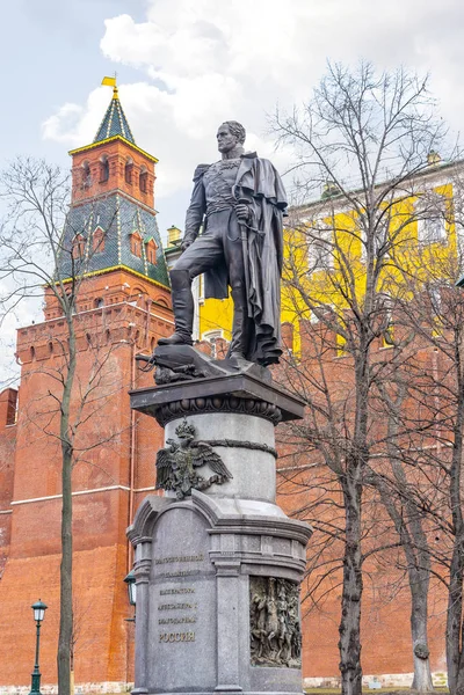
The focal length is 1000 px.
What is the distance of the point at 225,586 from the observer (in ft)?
22.2

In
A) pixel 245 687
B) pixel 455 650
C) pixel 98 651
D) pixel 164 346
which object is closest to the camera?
pixel 245 687

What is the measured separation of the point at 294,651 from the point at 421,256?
39.9ft

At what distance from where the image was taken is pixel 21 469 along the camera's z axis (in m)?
40.0

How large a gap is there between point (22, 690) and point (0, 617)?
9.98 feet

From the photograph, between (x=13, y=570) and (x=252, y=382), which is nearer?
(x=252, y=382)

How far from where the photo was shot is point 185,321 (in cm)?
821

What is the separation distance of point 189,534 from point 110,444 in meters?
29.8

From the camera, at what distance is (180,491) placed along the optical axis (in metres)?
7.29

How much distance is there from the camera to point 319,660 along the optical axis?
3170cm

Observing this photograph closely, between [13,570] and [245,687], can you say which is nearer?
[245,687]

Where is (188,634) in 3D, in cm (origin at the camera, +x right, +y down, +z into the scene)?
(-30, 197, 685)

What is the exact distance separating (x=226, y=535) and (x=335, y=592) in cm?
2547

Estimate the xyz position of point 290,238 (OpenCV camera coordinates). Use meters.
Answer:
(1.07, -2.00, 18.20)

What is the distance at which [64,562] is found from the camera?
18.8 m

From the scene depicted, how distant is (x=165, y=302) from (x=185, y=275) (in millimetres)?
37286

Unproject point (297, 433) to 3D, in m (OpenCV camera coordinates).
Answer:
(1.11, 1.46, 16.89)

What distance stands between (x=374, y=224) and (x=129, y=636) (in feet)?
74.8

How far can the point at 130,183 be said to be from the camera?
45.4 meters

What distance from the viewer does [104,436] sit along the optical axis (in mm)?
37094

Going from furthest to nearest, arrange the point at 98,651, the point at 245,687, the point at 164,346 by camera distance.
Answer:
the point at 98,651 → the point at 164,346 → the point at 245,687

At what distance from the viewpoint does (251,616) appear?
22.4 feet

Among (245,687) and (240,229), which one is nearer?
(245,687)
